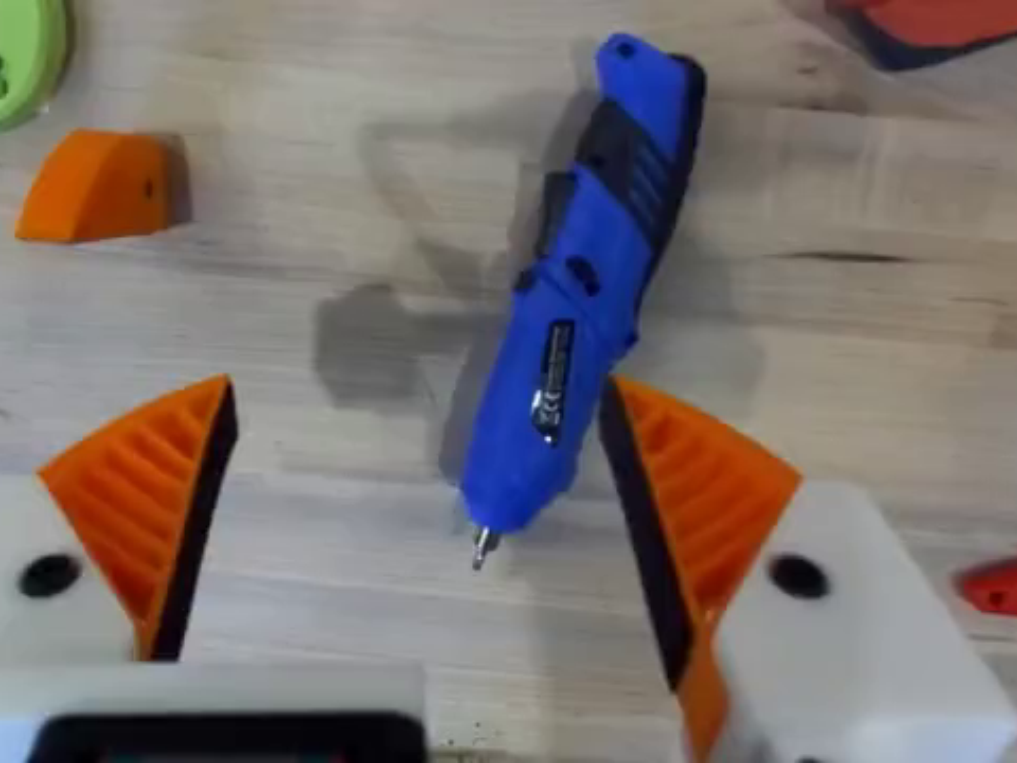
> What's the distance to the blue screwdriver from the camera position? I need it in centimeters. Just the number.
30.5
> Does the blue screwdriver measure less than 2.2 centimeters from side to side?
no
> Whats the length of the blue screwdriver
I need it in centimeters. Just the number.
19.9
